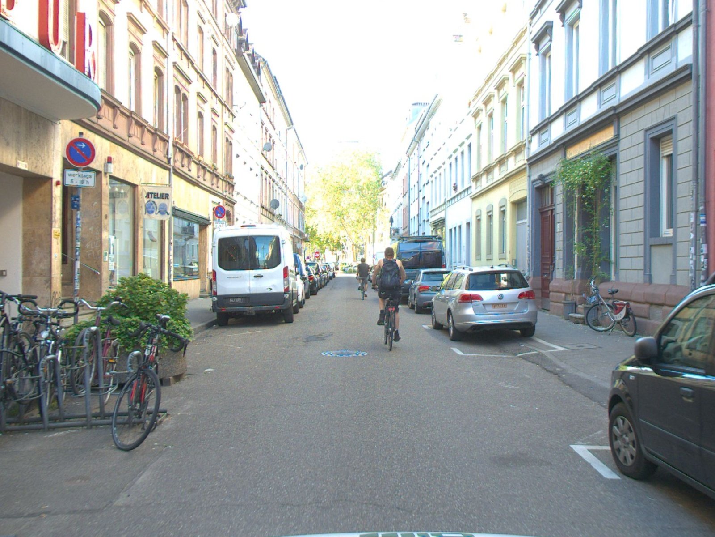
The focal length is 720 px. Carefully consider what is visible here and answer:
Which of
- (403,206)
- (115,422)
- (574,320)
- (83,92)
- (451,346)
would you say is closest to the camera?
(115,422)

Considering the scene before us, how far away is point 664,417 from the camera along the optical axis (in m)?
4.78

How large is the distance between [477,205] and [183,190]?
45.8 ft

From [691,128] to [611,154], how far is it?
380 cm

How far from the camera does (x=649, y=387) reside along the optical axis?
5.10 metres

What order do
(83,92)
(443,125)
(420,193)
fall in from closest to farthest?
(83,92) < (443,125) < (420,193)

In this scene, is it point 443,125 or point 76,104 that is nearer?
point 76,104

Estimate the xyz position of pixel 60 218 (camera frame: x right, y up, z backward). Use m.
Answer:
(-5.95, 0.96, -14.64)

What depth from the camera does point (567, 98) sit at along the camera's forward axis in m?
19.6

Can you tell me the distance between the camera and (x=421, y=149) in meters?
59.8

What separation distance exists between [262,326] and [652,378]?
14049 millimetres

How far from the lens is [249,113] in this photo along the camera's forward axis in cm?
4319

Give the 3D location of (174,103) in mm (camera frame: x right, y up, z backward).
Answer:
(-6168, 5322, -24565)

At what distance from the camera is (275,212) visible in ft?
197

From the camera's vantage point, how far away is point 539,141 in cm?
2237

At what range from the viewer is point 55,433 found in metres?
7.00

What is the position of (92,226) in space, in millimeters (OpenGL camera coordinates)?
(-6404, 960, -17650)

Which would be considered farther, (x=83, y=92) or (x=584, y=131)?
(x=584, y=131)

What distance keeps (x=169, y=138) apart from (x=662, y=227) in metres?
15.7

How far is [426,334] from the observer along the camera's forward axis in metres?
16.2

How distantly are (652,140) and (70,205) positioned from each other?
13298 mm

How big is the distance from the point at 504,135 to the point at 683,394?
2462cm

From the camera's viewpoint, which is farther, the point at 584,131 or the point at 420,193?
the point at 420,193
